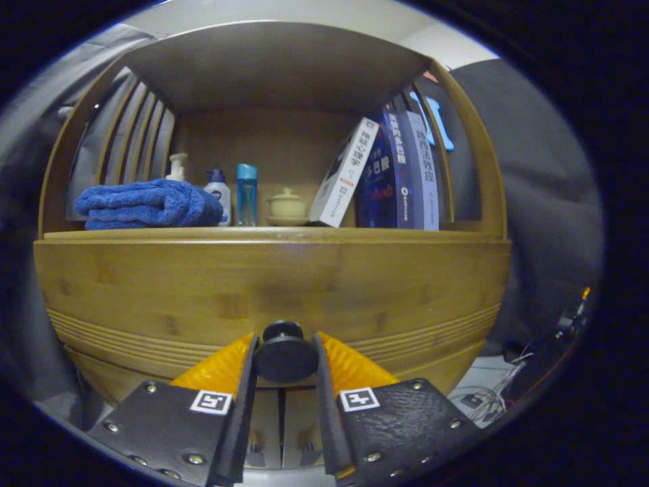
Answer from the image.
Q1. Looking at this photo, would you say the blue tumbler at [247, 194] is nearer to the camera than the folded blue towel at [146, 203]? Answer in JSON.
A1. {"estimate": false}

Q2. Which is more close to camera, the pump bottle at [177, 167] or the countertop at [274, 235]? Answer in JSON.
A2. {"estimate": "countertop"}

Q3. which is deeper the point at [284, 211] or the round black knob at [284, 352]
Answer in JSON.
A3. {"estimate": "point at [284, 211]"}

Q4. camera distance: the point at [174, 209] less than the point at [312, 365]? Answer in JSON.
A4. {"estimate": false}

